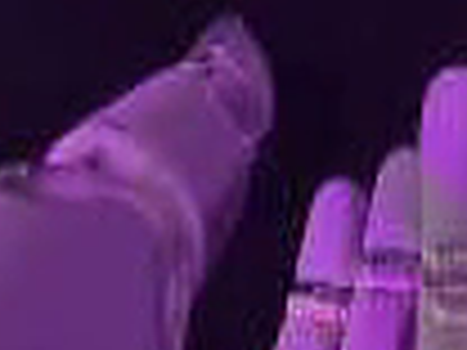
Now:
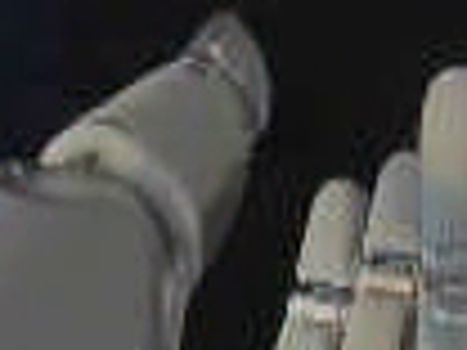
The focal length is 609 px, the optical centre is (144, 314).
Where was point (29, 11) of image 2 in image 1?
out of view
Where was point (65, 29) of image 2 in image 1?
out of view
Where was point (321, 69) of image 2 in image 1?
[334, 33]
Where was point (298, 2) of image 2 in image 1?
out of view
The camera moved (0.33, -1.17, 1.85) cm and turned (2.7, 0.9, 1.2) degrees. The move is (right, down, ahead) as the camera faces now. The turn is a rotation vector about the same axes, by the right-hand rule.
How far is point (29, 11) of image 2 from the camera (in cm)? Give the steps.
Same point in image 1: out of view, so can't triangulate
Depth by eye ≈ 98.4 cm
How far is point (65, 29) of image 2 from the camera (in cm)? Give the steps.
Same point in image 1: out of view, so can't triangulate
Depth by eye ≈ 93.6 cm
